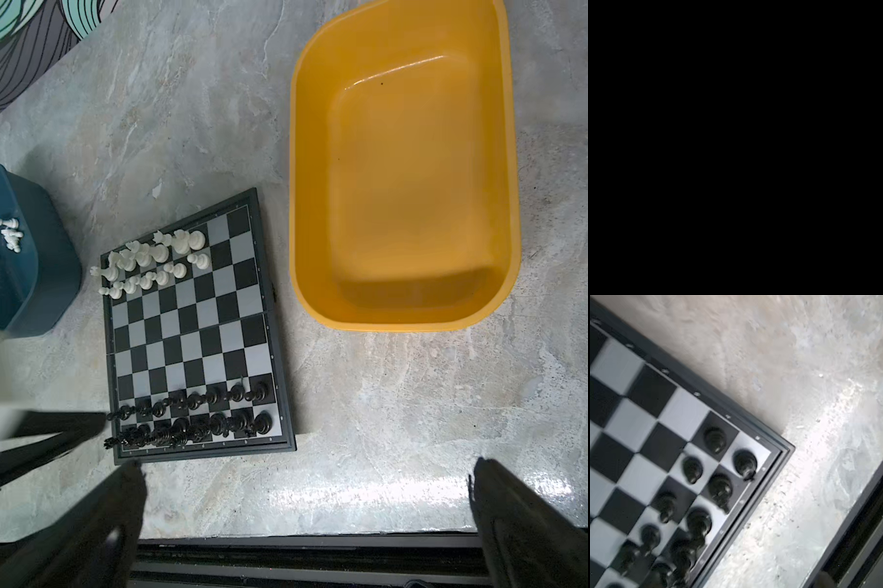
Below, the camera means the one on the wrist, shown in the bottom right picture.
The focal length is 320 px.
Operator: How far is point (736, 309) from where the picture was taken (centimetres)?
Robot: Close to 23.8 cm.
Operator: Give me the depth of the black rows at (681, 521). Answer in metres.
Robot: The camera is 0.250 m from the black rows at (681, 521).
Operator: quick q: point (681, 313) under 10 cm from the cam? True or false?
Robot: False
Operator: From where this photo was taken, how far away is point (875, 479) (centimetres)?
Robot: About 28.0 cm.
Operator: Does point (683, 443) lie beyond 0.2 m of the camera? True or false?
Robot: True
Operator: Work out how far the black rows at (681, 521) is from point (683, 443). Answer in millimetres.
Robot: Close to 56 mm.
